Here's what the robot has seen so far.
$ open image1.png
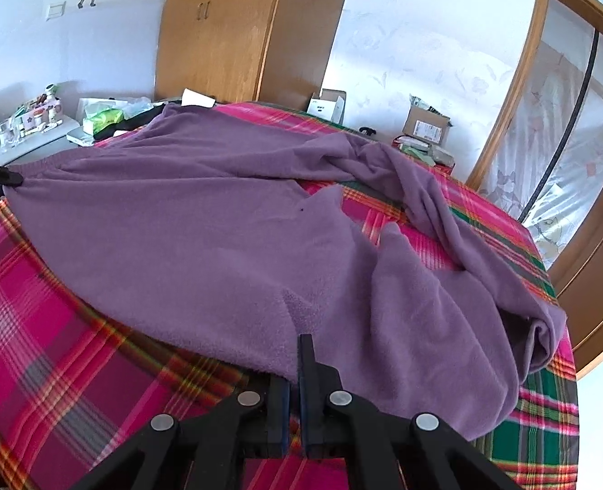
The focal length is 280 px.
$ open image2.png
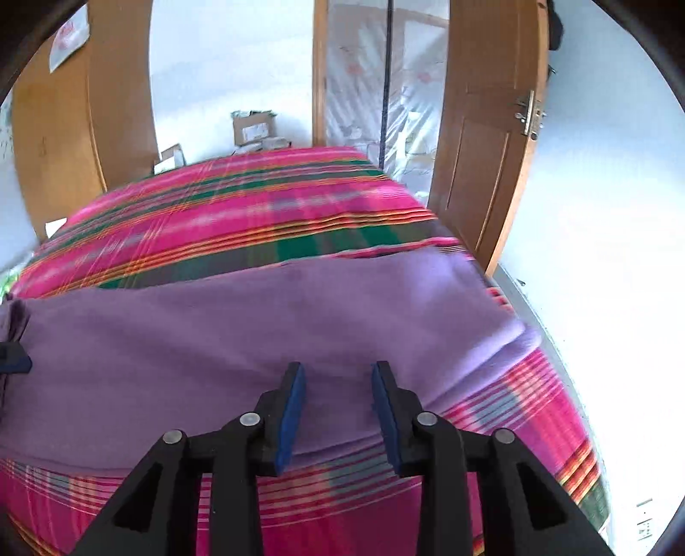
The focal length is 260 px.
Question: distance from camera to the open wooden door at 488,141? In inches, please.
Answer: Approximately 33.1 inches.

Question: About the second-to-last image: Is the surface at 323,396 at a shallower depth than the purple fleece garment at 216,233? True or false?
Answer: True.

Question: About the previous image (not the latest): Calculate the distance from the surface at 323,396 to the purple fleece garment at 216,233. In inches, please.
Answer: Approximately 6.1 inches.

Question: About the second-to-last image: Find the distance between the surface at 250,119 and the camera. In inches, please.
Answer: Approximately 19.3 inches.

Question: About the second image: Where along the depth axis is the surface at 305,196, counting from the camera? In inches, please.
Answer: Approximately 12.1 inches.

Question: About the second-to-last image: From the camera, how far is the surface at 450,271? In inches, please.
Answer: Approximately 10.2 inches.

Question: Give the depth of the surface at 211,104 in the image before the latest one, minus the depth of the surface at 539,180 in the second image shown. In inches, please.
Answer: -7.6 inches.

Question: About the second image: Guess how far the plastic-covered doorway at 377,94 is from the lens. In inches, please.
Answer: Approximately 49.9 inches.

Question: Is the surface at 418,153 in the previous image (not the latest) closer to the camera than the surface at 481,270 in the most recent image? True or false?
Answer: False.

